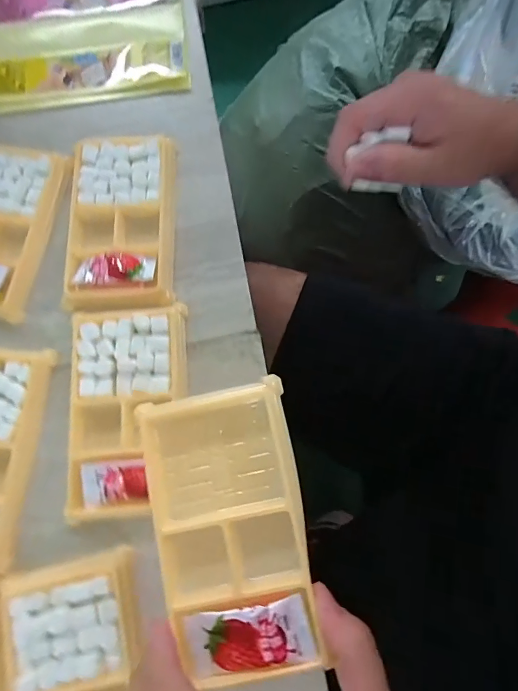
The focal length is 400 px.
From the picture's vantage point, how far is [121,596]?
233mm

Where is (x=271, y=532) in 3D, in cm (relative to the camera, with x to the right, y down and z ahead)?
(0.6, 9.1, 19.5)

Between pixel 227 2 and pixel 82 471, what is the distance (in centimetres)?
172.5

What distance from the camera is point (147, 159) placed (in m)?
0.299

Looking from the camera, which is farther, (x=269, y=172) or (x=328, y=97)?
(x=269, y=172)

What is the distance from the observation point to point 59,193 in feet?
0.977

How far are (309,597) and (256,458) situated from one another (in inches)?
2.63

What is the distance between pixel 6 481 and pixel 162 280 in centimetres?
16.2

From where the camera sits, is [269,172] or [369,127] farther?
[269,172]

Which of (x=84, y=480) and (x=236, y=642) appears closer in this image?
(x=236, y=642)

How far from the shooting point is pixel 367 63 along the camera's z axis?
596 millimetres

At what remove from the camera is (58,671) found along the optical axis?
0.739 feet

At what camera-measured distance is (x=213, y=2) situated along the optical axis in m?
1.409

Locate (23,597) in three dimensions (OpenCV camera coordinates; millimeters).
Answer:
(-138, 148, 235)

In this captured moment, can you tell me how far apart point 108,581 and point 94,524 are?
1.36 inches

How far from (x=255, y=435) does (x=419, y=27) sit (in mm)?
589

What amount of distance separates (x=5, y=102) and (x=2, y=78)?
0.021 m

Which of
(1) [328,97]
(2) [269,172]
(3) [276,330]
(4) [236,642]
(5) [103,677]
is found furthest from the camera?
(2) [269,172]

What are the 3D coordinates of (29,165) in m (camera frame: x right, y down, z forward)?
(-0.174, -0.136, 0.304)

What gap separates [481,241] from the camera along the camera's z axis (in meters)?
0.533

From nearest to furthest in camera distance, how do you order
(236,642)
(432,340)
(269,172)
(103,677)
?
(236,642), (103,677), (432,340), (269,172)

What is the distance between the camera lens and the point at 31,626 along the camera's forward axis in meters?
0.231

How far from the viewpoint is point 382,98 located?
0.223m
